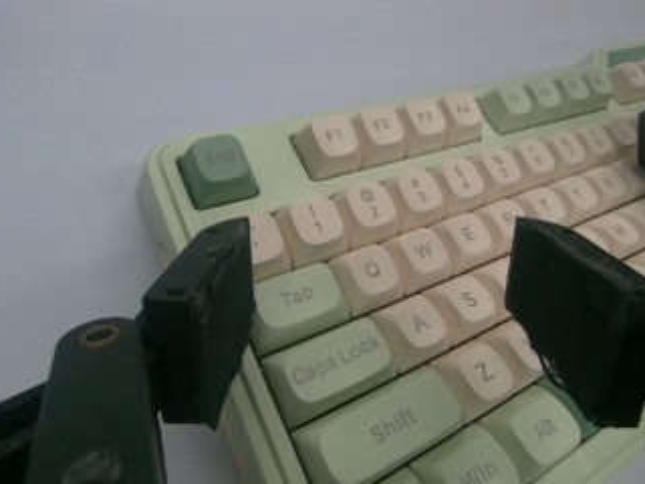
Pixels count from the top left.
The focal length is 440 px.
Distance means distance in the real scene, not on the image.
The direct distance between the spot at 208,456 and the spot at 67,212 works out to 9.4 cm.
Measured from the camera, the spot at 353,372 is 10.7 cm away.
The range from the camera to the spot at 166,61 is 20.3 cm.
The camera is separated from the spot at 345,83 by 22.1 cm.
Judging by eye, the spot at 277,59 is 22.0 cm from the camera.
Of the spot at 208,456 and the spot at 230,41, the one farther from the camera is the spot at 230,41.
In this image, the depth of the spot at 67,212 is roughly 15.2 cm.
